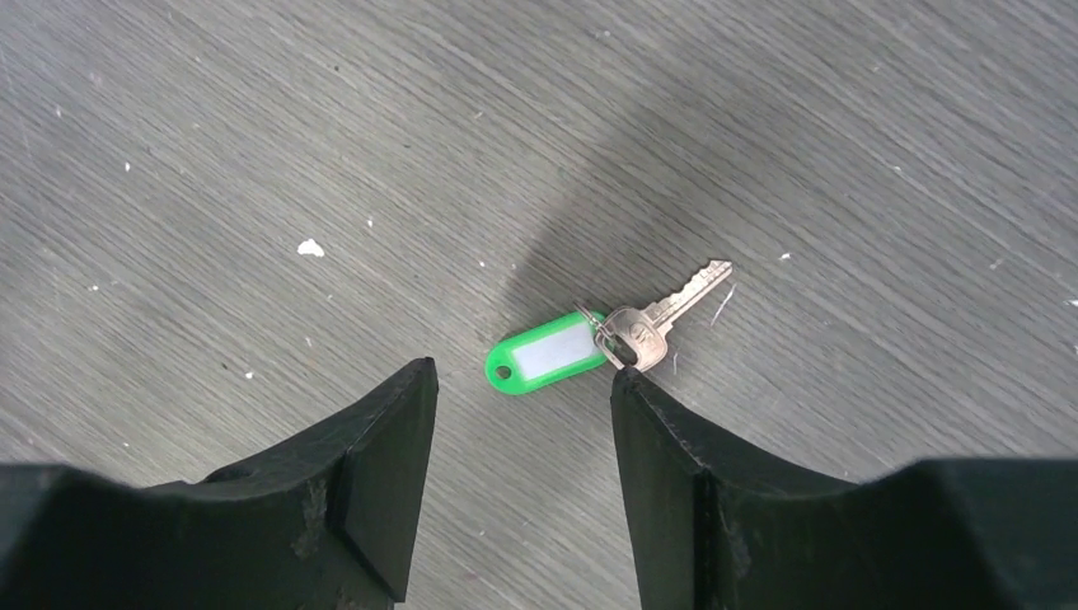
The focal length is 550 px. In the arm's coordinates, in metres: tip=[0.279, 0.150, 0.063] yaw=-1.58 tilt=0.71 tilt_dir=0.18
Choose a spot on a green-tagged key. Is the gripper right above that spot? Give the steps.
Green-tagged key: at (552, 352)
Where the gripper would land: (544, 339)
Error right in the picture ≈ 0.002 m
Error up in the picture ≈ -0.005 m
Picture right, in the arm's axes = (cos(yaw), sin(yaw)) = (cos(-1.58), sin(-1.58)) = (-0.009, -1.000)
Picture up, in the arm's axes = (-sin(yaw), cos(yaw)) = (1.000, -0.009)
Move = error right * picture right + error up * picture up = 0.002 * (-0.009, -1.000) + (-0.005) * (1.000, -0.009) = (-0.005, -0.002) m
New position = tip + move = (0.279, 0.150) + (-0.005, -0.002) = (0.274, 0.148) m
Length of the move = sqrt((-0.005)^2 + (-0.002)^2) = 0.005 m
Lined up (within 0.02 m)? 0.005 < 0.02, so yes
